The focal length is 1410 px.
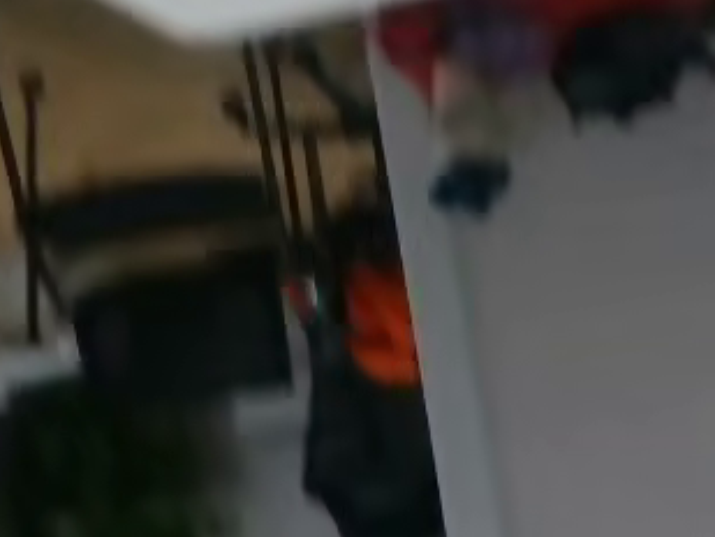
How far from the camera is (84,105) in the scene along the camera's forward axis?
3.129 meters

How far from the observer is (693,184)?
4.709 feet

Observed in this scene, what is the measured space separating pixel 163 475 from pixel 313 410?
142.3 cm

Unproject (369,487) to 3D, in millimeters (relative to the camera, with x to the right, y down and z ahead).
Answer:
(26, 492, 3166)

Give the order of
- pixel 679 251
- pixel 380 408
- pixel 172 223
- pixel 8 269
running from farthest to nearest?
pixel 8 269 → pixel 380 408 → pixel 172 223 → pixel 679 251

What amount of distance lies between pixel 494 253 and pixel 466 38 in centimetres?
23.2

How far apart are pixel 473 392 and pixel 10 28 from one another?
1.491m

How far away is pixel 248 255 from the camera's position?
2.916 meters

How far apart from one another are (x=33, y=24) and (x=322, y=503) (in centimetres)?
124.2

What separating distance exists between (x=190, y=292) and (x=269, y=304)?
174 millimetres

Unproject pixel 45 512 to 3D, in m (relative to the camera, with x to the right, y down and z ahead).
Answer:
(-0.934, 0.736, 4.320)

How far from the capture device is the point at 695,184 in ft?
4.705

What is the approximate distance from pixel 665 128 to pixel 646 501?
388 mm

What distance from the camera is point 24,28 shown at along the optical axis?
2.683 metres

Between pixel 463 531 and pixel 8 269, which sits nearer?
pixel 463 531

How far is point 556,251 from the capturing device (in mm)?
1495

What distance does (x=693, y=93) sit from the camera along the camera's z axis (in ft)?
4.698

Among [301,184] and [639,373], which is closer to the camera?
[639,373]

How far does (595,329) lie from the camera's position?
1.480 metres

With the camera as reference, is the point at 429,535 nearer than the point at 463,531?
No

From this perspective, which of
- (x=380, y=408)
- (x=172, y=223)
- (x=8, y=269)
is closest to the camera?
(x=172, y=223)

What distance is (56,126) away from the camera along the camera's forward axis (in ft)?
10.655

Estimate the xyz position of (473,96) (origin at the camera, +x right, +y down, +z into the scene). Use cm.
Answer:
(12.0, -18.0, 147.2)
